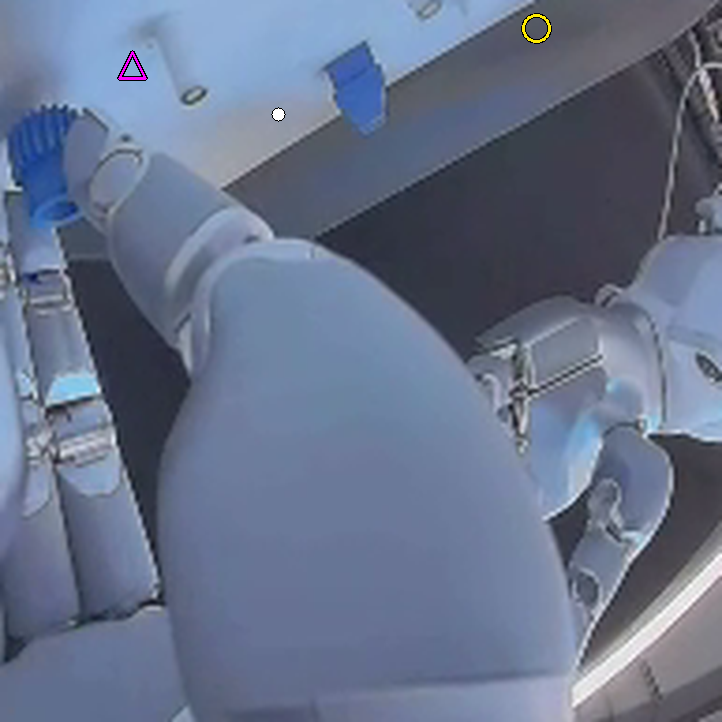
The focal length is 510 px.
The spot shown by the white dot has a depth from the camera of 21.3 cm.
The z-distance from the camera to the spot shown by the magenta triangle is 11.9 cm.
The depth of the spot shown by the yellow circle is 27.5 cm.
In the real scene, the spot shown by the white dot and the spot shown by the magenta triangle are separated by 10.0 cm, point to point.
